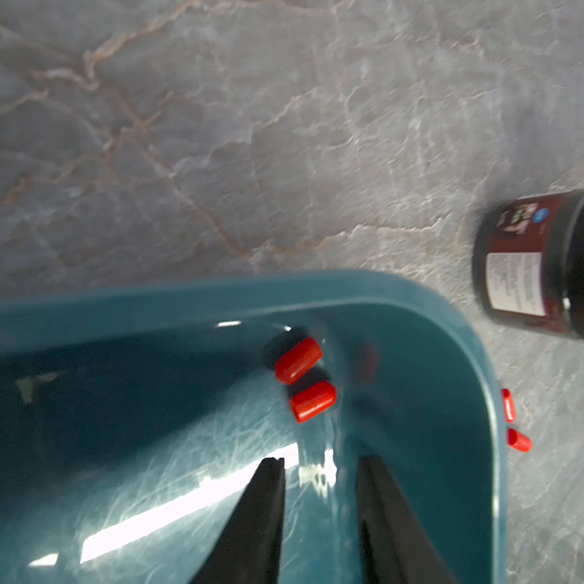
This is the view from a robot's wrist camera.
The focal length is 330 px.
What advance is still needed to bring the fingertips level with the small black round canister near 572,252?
6.5 centimetres.
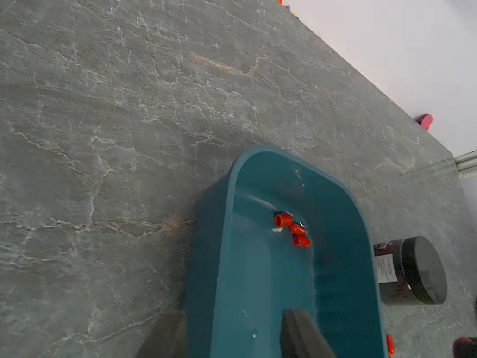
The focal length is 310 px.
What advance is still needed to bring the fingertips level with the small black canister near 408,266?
19.2 centimetres.
